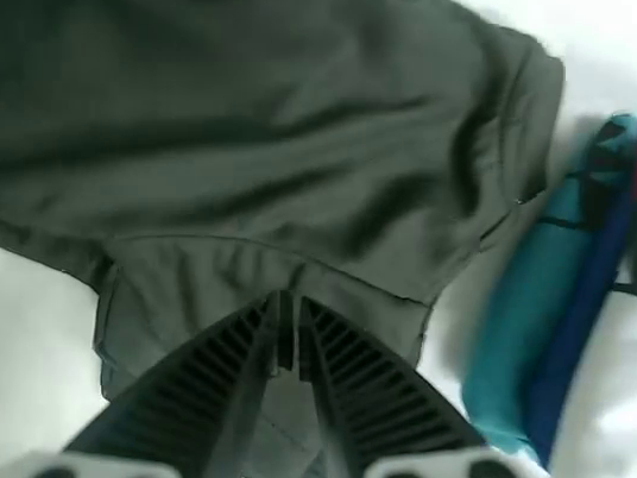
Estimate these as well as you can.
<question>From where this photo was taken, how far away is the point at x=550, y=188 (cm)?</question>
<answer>22.5</answer>
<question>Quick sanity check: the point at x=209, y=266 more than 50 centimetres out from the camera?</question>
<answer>no</answer>
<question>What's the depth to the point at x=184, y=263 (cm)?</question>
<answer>22.5</answer>
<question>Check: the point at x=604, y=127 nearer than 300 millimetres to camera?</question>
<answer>yes</answer>
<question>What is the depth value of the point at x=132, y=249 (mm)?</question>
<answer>221</answer>
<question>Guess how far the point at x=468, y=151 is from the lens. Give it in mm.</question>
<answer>221</answer>
